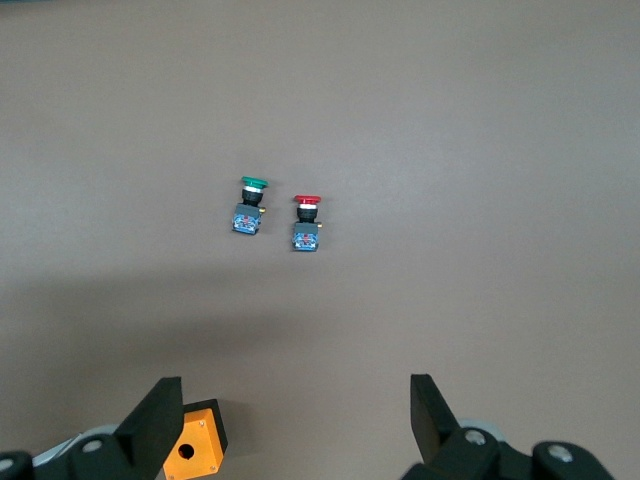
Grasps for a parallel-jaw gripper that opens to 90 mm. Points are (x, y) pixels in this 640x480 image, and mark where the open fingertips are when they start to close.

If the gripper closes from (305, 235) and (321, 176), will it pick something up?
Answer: No

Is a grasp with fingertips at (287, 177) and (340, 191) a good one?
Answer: No

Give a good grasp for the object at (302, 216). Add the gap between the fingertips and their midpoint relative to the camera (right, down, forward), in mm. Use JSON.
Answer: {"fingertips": [[288, 222], [327, 224]], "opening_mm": 56, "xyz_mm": [-21, -27, 565]}

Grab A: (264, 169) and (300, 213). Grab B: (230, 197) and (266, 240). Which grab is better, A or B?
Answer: B

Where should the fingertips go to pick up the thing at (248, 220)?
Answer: [[233, 201], [272, 210]]

